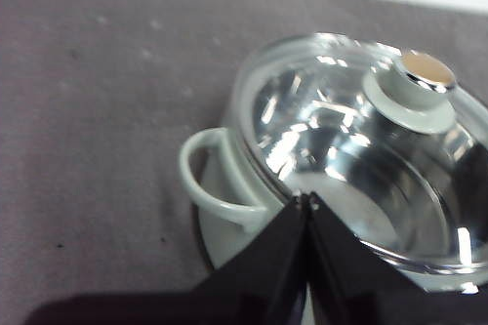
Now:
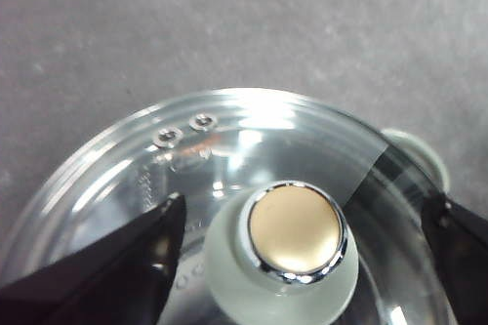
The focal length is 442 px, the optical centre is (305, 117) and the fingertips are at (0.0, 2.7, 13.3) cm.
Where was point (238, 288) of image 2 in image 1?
[389, 103]
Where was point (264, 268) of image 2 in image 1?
[412, 78]
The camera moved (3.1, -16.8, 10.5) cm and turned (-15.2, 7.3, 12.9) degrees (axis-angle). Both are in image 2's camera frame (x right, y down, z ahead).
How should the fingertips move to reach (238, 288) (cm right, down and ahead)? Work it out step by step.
Match in image 1: (389, 103)
Lens distortion: small
Without the rotation = (389, 103) rotated by (15.2, -7.3, -12.9) degrees = (316, -29)
Shift in y = -29 − 288 = -317 px
Pixels from centre = -29 − 117 = -146 px
Depth = (focal length × move down − pixels from centre × move ahead) / shift = (442 × (-16.8) − (-146) × 10.5) / (-317) = (-7425.6 − (-1533)) / (-317) = -5892.6 / (-317) = 18.6 cm
Right of the camera = (x − centre x) × depth / focal length = (238 − 305) × 18.6 / 442 = -2.8 cm
Down from the camera = (y − centre y) × depth / focal length = (288 − 117) × 18.6 / 442 = 7.2 cm
Offset = (right, down, depth) − fingertips = (-2.8, 7.2, 18.6) − (0.0, 2.7, 13.3) = (-2.8, 4.5, 5.3) cm
Between the fingers? no
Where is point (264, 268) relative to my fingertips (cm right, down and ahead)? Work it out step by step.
Match in image 1: (412, 78)
Lens distortion: small
Without the rotation = (412, 78) rotated by (15.2, -7.3, -12.9) degrees = (334, -61)
Shift in y = -61 − 268 = -329 px
Pixels from centre = -61 − 117 = -178 px
Depth = (focal length × move down − pixels from centre × move ahead) / shift = (442 × (-16.8) − (-178) × 10.5) / (-329) = (-7425.6 − (-1869)) / (-329) = -5556.6 / (-329) = 16.9 cm
Right of the camera = (x − centre x) × depth / focal length = (264 − 305) × 16.9 / 442 = -1.6 cm
Down from the camera = (y − centre y) × depth / focal length = (268 − 117) × 16.9 / 442 = 5.8 cm
Offset = (right, down, depth) − fingertips = (-1.6, 5.8, 16.9) − (0.0, 2.7, 13.3) = (-1.6, 3.1, 3.6) cm
Between the fingers? no
